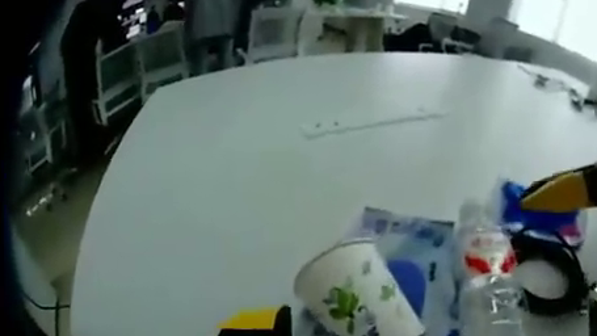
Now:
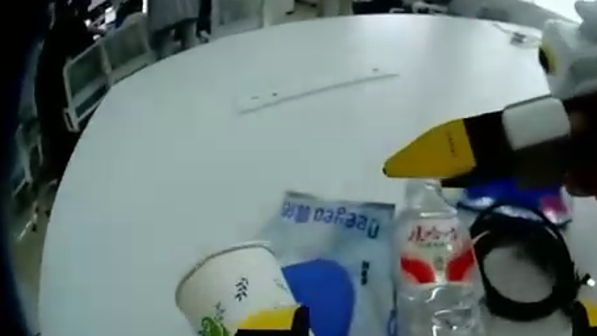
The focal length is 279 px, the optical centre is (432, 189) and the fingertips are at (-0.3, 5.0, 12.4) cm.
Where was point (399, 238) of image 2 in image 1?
[461, 245]
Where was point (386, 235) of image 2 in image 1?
[448, 244]
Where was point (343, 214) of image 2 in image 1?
[414, 227]
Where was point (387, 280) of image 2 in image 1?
[450, 277]
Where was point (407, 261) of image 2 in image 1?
[470, 261]
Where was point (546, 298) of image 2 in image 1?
[562, 297]
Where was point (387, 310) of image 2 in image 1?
[450, 298]
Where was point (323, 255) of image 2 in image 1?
[400, 257]
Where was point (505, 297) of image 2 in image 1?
[534, 295]
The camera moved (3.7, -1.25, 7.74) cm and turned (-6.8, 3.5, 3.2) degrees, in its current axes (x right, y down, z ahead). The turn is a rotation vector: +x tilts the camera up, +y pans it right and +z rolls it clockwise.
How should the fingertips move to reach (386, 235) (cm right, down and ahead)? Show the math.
Same point in image 1: (448, 244)
Lens distortion: small
With the camera's turn undone = (448, 244) rotated by (6.8, -3.5, -3.2) degrees = (433, 210)
Disparity in x = 433 - 386 = 47 px
Pixels from centre = 433 - 432 = 1 px
Depth = (focal length * move right - pixels from centre * move ahead) / disparity = (279 * 3.7 - 1 * 7.74) / 47 = (1032.3 - 7.74) / 47 = 1024.56 / 47 = 21.8 cm
Right of the camera = (x - centre x) * depth / focal length = (386 - 432) * 21.8 / 279 = -3.6 cm
Down from the camera = (y - centre y) * depth / focal length = (235 - 189) * 21.8 / 279 = 3.6 cm
From the fingertips = (right, down, depth) - fingertips = (-3.6, 3.6, 21.8) - (-0.3, 5.0, 12.4) = (-3.3, -1.4, 9.4) cm
Would the fingertips close on that exact spot? no
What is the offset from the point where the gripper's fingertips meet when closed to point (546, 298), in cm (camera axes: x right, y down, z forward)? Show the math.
Same point in image 1: (562, 297)
Lens distortion: too large to triangulate
Depth ~ 20.1 cm
Right of the camera ~ 9.3 cm
Down from the camera ~ 8.9 cm
From the fingertips = (right, down, depth) - fingertips = (9.3, 8.9, 20.1) - (-0.3, 5.0, 12.4) = (9.6, 3.9, 7.7) cm
Would the fingertips close on that exact spot? no
